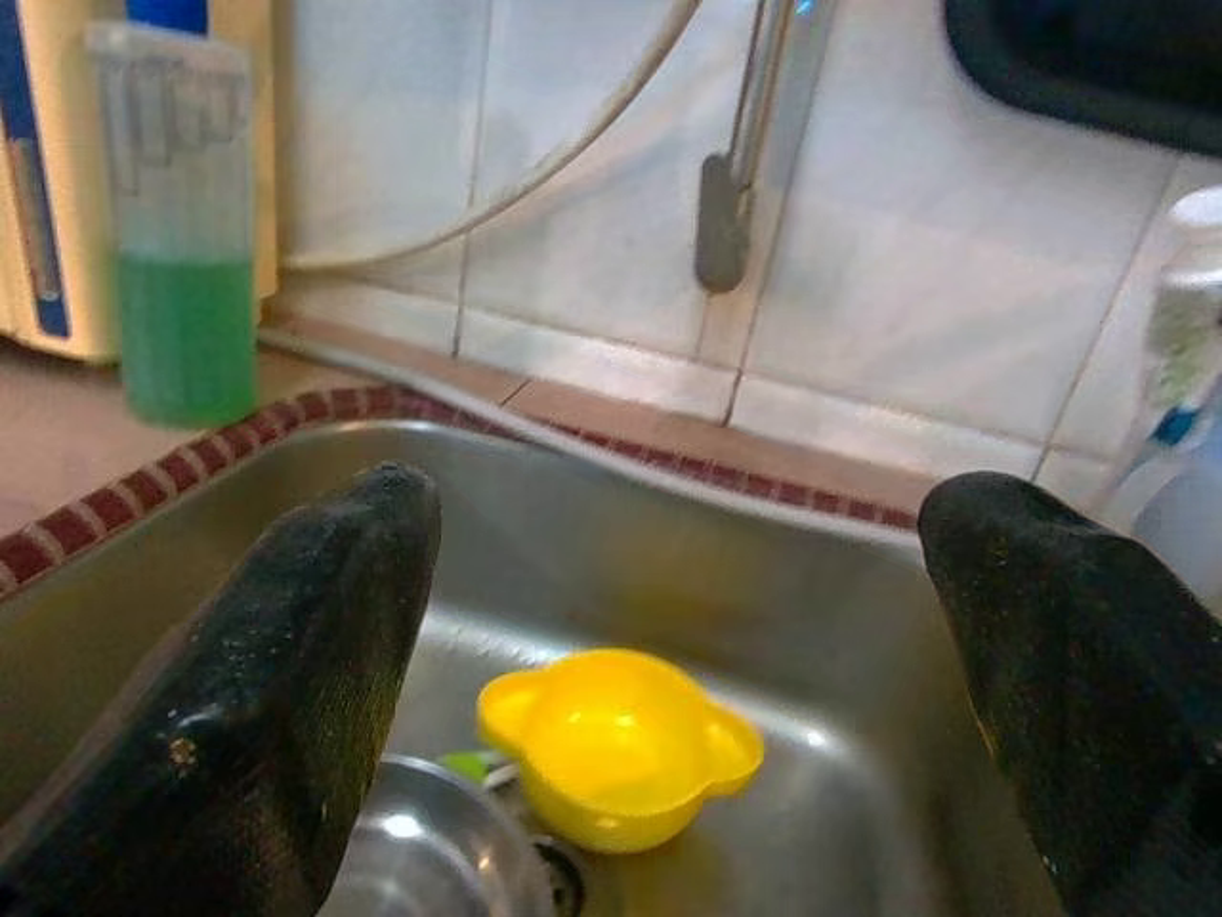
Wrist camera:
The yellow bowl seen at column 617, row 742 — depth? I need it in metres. The depth is 0.402 metres.
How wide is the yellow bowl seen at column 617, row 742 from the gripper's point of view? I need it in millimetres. I'd estimate 109 millimetres.
